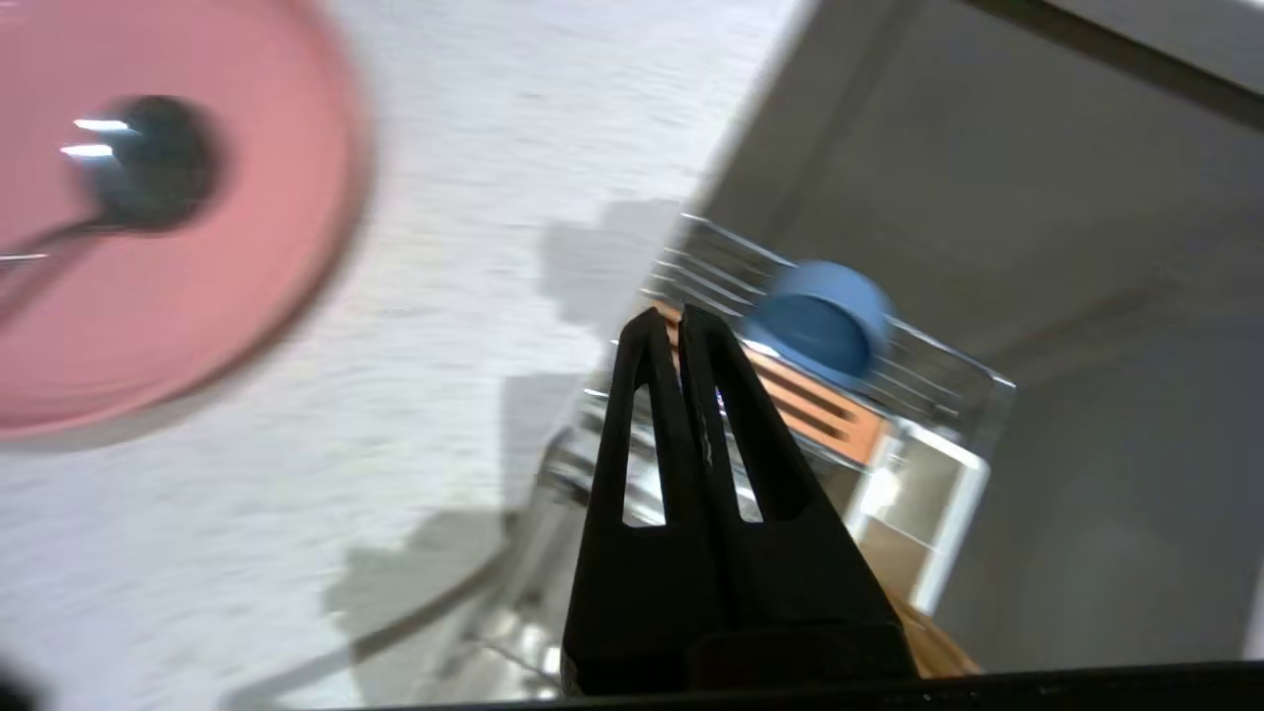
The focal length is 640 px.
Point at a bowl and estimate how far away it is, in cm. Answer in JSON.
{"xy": [820, 326], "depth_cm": 51.3}
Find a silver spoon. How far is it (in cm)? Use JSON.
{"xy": [149, 163], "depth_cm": 23.3}
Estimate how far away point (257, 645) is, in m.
0.21
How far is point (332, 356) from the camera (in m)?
0.23
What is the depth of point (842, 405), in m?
0.51
